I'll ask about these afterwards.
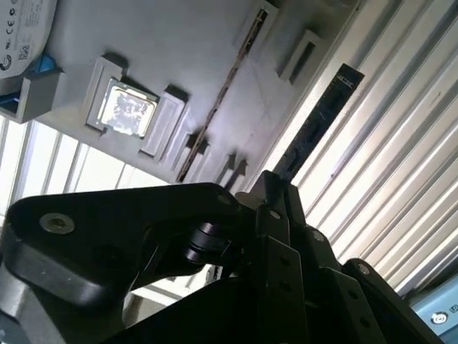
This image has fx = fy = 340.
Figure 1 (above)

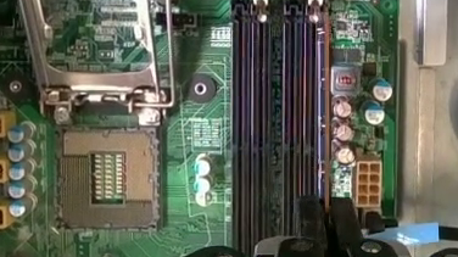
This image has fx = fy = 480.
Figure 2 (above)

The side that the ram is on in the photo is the right.
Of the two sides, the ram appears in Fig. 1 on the right.
